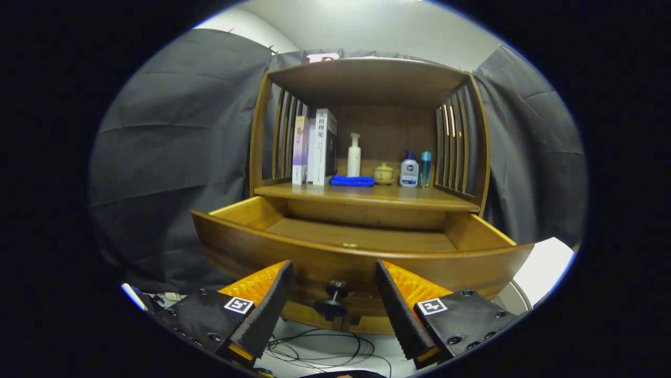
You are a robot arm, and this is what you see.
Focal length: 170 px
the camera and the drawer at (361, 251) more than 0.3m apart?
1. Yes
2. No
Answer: 2. No
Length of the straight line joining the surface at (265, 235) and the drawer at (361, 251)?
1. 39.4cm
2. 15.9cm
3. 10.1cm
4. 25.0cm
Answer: 3. 10.1cm
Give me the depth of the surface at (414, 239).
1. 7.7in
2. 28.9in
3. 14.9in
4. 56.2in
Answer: 3. 14.9in
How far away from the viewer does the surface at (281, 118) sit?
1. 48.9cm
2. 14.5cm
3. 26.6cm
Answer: 1. 48.9cm
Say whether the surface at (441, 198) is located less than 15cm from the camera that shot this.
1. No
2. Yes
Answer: 1. No
